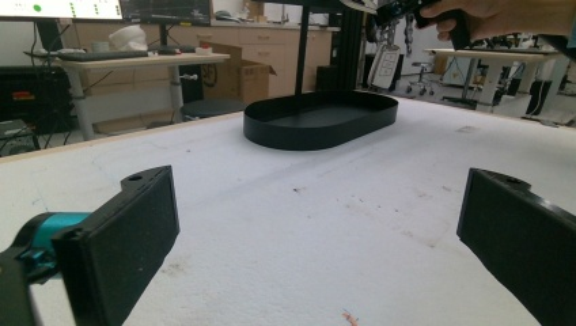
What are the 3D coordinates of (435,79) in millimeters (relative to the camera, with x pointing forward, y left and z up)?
(3941, -1976, 1124)

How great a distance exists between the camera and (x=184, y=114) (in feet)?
4.15

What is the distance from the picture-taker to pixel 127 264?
6.3cm

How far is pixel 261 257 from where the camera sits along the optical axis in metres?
0.19

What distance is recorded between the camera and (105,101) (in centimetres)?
165.9

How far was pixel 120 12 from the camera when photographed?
149.4cm

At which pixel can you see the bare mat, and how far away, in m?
(306, 224), 0.226 m

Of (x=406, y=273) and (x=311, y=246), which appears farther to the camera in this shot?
(x=311, y=246)

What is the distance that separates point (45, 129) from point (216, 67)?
126.7 cm

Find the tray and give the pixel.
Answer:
(319, 122)

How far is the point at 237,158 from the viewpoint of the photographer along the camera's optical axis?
1.110ft

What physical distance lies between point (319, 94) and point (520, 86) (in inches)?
106.91

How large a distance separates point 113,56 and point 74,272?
1.55 metres

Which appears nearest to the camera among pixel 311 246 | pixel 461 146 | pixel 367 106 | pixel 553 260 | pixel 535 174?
pixel 553 260

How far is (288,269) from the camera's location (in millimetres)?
183

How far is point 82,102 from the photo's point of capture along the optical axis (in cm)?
152.4

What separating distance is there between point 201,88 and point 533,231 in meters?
2.58

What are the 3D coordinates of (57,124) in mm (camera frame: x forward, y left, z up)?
(2044, 1612, 272)

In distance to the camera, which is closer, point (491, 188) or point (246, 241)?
point (491, 188)
